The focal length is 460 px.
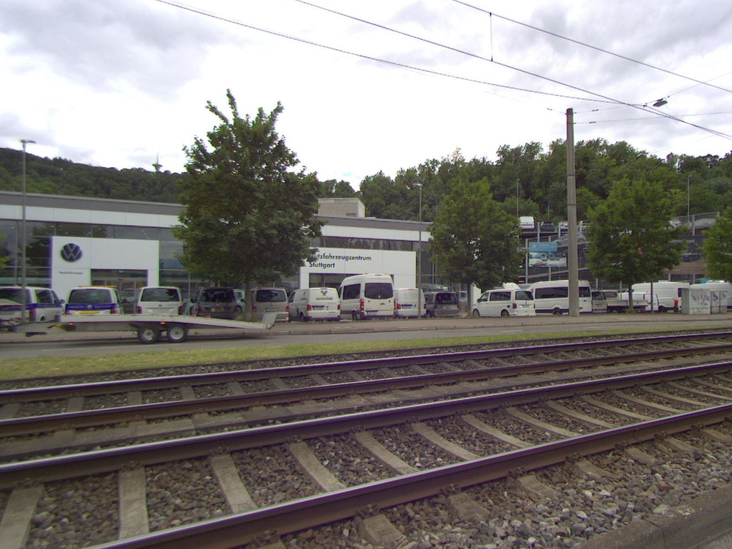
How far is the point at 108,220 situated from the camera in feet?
96.4

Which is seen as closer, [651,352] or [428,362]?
[428,362]

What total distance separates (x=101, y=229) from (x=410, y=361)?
31.2 metres

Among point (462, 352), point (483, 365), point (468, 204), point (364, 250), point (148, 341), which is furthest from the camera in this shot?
point (364, 250)

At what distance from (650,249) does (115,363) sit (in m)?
28.8

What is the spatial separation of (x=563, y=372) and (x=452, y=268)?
16214mm

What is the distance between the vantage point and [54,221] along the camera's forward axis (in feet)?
95.2

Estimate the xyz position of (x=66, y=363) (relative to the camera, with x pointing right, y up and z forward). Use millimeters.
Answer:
(-4967, -1417, 7972)

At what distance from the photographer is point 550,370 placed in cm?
797

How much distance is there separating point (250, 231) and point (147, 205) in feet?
48.3

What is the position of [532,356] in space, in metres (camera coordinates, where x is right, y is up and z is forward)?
(3.49, -1.65, 9.47)

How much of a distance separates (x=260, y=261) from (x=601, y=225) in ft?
70.2

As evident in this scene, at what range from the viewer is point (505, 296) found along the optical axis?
2844cm

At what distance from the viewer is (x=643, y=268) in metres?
30.3

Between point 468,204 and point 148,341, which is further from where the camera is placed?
point 468,204

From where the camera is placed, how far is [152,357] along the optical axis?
8.54 metres

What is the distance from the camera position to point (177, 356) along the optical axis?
8620 mm

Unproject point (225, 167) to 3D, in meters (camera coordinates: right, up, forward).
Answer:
(-5.35, 3.93, 18.07)

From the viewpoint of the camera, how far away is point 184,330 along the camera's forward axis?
13.7m

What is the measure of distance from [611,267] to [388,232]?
16.0m

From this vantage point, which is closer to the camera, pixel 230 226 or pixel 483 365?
pixel 483 365

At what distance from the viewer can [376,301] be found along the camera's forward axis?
2363 cm

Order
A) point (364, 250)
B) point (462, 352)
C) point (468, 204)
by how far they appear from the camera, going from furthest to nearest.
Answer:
point (364, 250) → point (468, 204) → point (462, 352)
